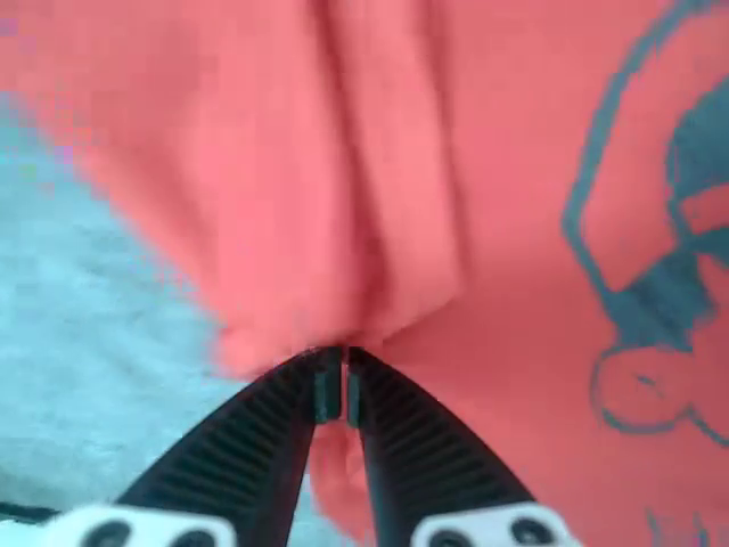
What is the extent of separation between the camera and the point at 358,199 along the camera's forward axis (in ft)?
0.372

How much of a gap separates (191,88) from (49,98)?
3.6 centimetres

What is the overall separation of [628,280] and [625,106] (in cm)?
3.9

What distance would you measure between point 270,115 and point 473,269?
56 mm

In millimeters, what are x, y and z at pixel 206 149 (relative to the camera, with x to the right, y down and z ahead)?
(-37, -27, 114)

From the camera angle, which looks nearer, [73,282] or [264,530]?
[264,530]

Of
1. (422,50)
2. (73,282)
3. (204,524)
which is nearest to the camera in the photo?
(204,524)

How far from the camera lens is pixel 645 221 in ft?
0.369

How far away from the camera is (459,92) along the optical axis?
100 millimetres

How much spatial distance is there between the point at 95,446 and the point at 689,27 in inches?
8.66

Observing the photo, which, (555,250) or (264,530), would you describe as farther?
(555,250)

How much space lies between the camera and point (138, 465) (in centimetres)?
19.7

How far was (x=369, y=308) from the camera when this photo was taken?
129mm

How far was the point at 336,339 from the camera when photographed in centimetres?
13.4

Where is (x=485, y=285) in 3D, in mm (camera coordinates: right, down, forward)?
(26, 3, 122)

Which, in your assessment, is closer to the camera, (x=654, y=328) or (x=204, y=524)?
(x=204, y=524)

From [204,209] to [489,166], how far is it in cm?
6.6

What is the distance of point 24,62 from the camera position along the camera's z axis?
113mm

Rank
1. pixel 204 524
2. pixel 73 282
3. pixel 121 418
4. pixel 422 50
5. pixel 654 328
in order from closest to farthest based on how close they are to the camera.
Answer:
pixel 204 524 < pixel 422 50 < pixel 654 328 < pixel 73 282 < pixel 121 418

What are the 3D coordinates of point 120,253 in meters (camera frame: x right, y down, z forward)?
(-0.069, -0.006, 0.139)

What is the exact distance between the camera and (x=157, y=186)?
120 millimetres

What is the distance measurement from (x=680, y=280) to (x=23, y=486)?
0.259 meters

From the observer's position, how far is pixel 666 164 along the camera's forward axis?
0.352 ft
